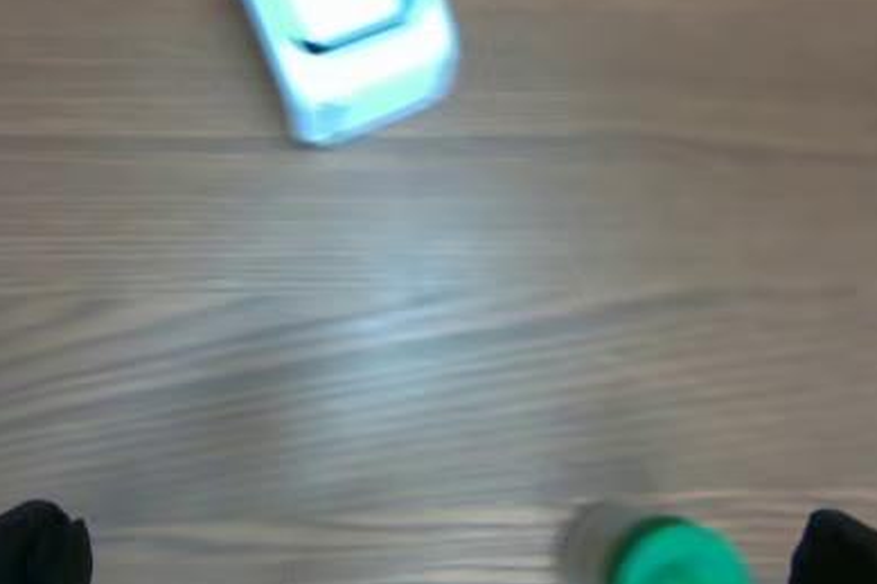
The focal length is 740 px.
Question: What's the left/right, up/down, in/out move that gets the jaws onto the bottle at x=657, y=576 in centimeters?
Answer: Right: 10.6 centimetres, down: 19.3 centimetres, forward: 17.0 centimetres.

